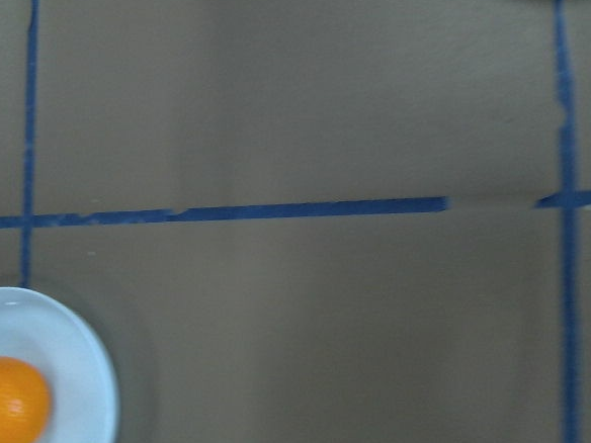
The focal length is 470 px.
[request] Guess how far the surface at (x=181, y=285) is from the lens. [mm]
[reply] 347
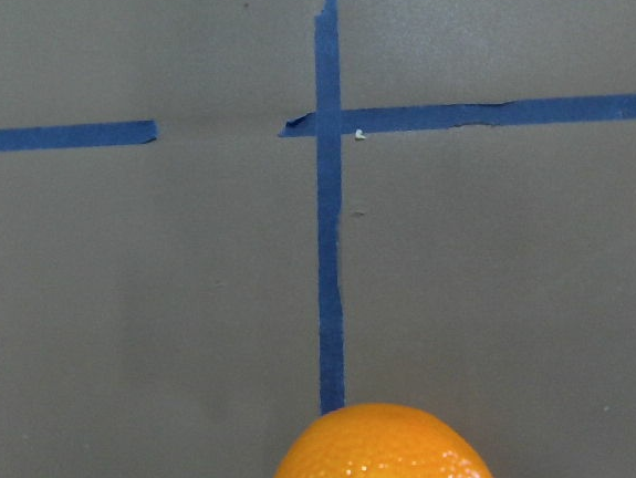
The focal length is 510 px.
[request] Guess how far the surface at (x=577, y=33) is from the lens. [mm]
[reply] 198
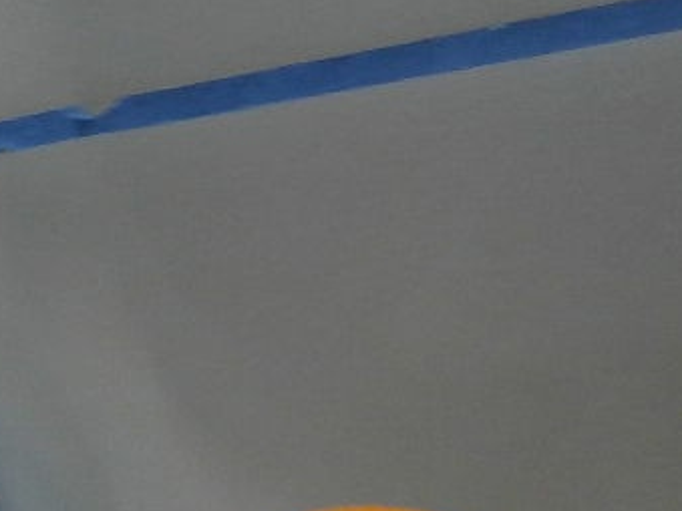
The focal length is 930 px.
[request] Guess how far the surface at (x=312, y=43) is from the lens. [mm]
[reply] 255
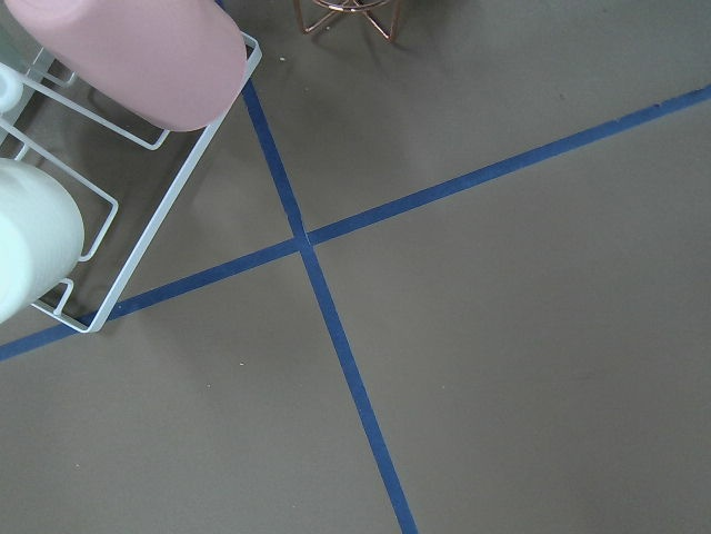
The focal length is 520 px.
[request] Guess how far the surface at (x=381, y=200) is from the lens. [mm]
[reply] 352
